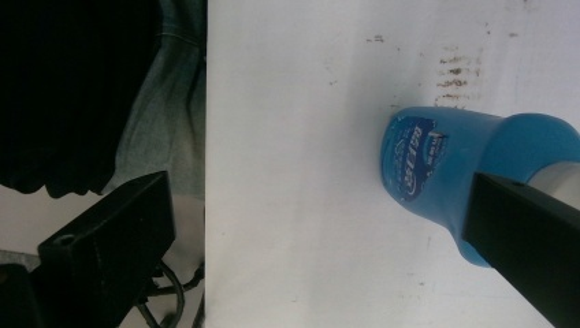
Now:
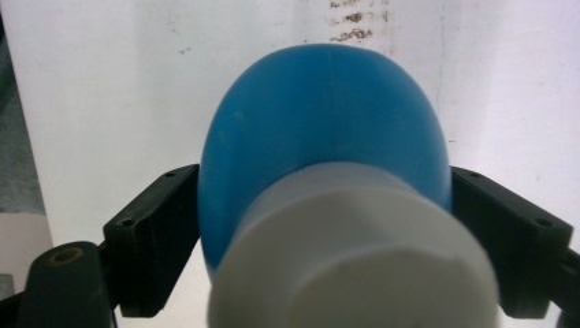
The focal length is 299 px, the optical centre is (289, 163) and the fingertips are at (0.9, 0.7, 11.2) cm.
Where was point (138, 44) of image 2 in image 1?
[300, 75]
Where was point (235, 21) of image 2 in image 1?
[372, 66]
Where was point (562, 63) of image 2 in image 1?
out of view
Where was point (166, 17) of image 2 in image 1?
[323, 58]
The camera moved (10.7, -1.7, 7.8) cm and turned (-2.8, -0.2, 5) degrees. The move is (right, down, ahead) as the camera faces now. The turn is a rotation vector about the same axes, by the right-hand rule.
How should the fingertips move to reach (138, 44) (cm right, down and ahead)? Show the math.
Same point in image 1: (300, 75)
Lens distortion: small
With the camera's turn undone = (300, 75) rotated by (2.8, 0.2, -5) degrees = (293, 58)
Parallax in x = 293 - 138 = 155 px
Pixels from centre = 293 - 289 = 4 px
Depth = (focal length * move right - pixels from centre * move ahead) / parallax = (299 * 10.7 - 4 * 7.8) / 155 = (3199.3 - 31.2) / 155 = 3168.1 / 155 = 20.4 cm
Right of the camera ~ -10.4 cm
Down from the camera ~ -8.3 cm
Offset = (right, down, depth) - fingertips = (-10.4, -8.3, 20.4) - (0.9, 0.7, 11.2) = (-11.3, -9.0, 9.2) cm
Would closing now pinch that exact spot? no
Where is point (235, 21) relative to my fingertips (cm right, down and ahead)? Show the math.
Same point in image 1: (372, 66)
Lens distortion: small
With the camera's turn undone = (372, 66) rotated by (2.8, 0.2, -5) degrees = (365, 42)
Parallax in x = 365 - 235 = 130 px
Pixels from centre = 365 - 289 = 76 px
Depth = (focal length * move right - pixels from centre * move ahead) / parallax = (299 * 10.7 - 76 * 7.8) / 130 = (3199.3 - 592.8) / 130 = 2606.5 / 130 = 20.1 cm
Right of the camera ~ -3.6 cm
Down from the camera ~ -9.7 cm
Offset = (right, down, depth) - fingertips = (-3.6, -9.7, 20.1) - (0.9, 0.7, 11.2) = (-4.5, -10.4, 8.9) cm
Would closing now pinch that exact spot? no
